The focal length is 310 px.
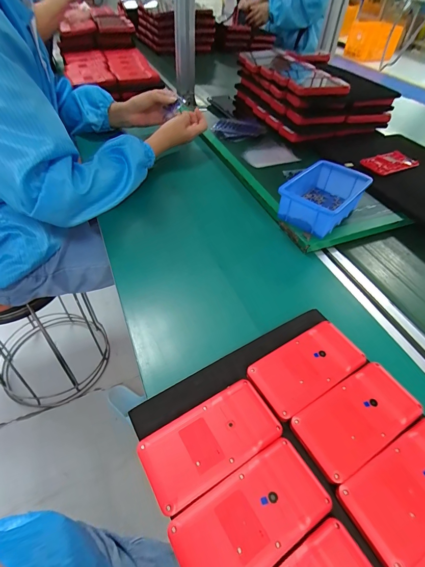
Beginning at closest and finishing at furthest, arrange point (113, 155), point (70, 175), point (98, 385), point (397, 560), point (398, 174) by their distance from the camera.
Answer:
point (397, 560) < point (70, 175) < point (113, 155) < point (398, 174) < point (98, 385)

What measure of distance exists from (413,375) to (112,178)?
1.739ft

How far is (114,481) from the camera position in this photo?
88.0cm

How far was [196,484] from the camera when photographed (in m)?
0.25

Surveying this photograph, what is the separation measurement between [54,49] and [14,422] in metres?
1.34

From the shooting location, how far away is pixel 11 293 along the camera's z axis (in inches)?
25.15

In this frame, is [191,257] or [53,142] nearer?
[53,142]

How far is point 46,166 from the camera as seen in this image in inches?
17.65

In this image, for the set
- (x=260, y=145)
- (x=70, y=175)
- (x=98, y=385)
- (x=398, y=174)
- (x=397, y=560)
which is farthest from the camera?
(x=98, y=385)

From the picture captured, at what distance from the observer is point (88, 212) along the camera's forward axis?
512 mm

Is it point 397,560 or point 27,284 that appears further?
point 27,284

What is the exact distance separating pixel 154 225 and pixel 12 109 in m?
0.26

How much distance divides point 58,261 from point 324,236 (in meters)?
0.51

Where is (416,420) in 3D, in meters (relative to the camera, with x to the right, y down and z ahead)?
(0.192, 0.129, 0.289)

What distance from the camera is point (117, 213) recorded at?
55.1 cm

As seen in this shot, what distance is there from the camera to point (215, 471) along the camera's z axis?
0.26 meters

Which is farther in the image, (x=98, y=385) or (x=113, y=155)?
(x=98, y=385)

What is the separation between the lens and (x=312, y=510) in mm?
239

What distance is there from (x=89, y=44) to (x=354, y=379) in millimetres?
1394

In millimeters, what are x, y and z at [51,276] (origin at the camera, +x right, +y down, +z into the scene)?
(-329, -14, 625)

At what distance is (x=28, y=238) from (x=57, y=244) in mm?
50

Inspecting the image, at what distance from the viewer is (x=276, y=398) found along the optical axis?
29.8 cm

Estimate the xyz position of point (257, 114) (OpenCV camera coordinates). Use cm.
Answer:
(11.6, -43.9, 79.5)
